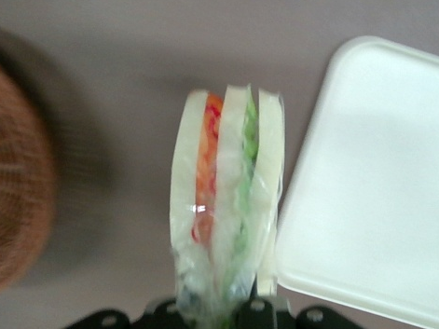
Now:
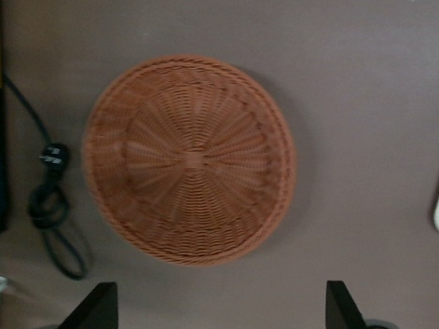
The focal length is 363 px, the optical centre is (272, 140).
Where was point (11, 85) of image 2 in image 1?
out of view
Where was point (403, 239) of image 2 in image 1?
hidden
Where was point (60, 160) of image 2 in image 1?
out of view
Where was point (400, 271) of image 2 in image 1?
hidden
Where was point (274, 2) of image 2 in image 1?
out of view
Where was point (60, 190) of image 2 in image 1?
out of view
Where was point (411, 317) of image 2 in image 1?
out of view
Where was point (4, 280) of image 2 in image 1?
out of view
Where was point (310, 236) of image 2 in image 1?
[111, 266]
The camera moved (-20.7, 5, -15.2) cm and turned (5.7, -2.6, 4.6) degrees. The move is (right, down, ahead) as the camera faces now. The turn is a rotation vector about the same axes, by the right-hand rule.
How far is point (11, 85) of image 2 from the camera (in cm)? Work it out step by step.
In image 1: out of view, so can't triangulate
Depth by eye ≈ 54.3 cm
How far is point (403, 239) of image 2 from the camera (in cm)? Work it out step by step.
In image 1: hidden, so can't triangulate
Depth by eye ≈ 53.6 cm
